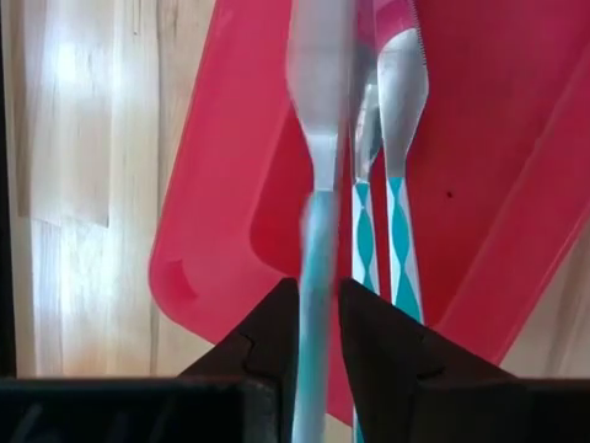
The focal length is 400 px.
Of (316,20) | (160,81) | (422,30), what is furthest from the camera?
(160,81)

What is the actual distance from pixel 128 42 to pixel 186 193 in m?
0.121

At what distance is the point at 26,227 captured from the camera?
27.9 centimetres

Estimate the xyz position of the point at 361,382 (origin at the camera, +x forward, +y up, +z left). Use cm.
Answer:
(8.4, -3.4, -1.4)

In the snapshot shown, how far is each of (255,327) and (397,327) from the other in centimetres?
2.7

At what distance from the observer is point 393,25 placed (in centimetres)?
14.4

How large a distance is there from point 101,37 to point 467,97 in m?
0.201

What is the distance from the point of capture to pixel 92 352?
10.91 inches

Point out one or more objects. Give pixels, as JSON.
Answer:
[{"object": "light-blue-handled utensil", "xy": [314, 246]}]

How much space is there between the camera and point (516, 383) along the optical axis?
3.9cm

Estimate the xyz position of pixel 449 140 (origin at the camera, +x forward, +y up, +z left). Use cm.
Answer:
(17.1, 3.4, -6.5)

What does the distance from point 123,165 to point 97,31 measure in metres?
0.078

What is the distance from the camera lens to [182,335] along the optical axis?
24.5 cm

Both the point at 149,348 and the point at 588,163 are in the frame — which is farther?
the point at 149,348

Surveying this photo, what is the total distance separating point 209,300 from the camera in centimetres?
17.3

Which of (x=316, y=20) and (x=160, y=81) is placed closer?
(x=316, y=20)

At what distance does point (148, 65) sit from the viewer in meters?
0.219

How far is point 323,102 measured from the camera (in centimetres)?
12.7
